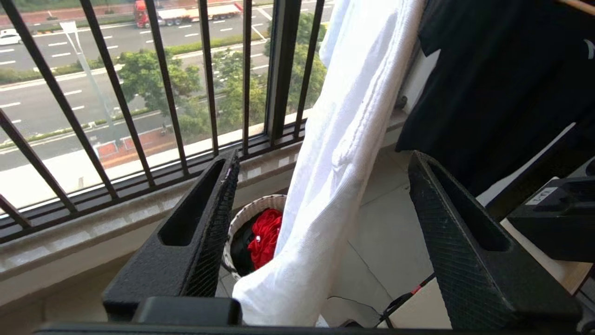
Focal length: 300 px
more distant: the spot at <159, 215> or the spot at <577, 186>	The spot at <159, 215>.
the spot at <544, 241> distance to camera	24.3 cm.
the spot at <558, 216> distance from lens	23.1 cm.
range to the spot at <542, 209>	25.5 cm.
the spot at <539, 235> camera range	24.4 cm.
